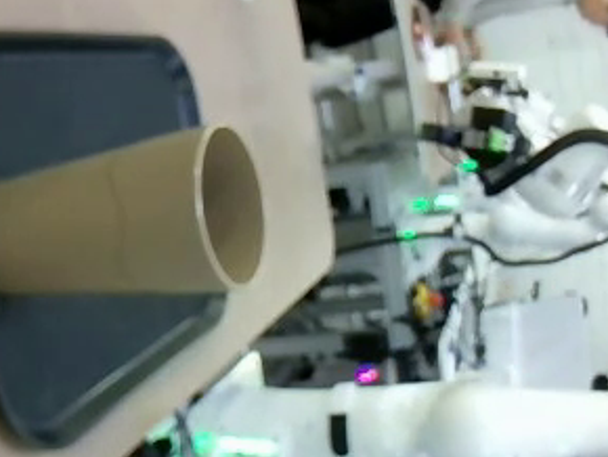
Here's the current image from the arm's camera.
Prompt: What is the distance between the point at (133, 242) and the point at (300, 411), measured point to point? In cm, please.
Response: 64.8 cm

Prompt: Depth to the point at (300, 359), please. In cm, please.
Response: 263.2 cm

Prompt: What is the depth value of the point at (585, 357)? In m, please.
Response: 2.410 m

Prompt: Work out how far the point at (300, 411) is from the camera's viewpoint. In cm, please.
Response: 95.8 cm

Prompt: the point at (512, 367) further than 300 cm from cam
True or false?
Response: False

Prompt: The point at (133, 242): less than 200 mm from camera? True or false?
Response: False

